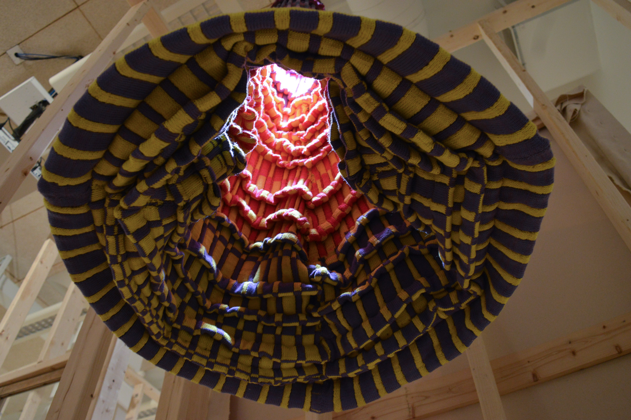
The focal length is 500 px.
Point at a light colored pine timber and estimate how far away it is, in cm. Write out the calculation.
Position in the image: (484, 381)
Edges: (474, 339), (495, 419)
Apparent size = √((495 - 474)² + (419 - 339)²) = 83 px
Physical size ≈ 23.6 cm
Depth = focal length × physical size / apparent size = 500 × 23.6 / 83 = 142.2 cm
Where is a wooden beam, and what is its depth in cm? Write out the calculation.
Position in the image: (63, 324)
Edges: (42, 360), (78, 289)
Apparent size = √((78 - 42)² + (360 - 289)²) = 80 px
Physical size ≈ 44.4 cm
Depth = focal length × physical size / apparent size = 500 × 44.4 / 80 = 277.5 cm
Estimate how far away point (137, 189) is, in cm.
97.9
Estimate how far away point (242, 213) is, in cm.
148.9
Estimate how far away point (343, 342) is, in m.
1.27
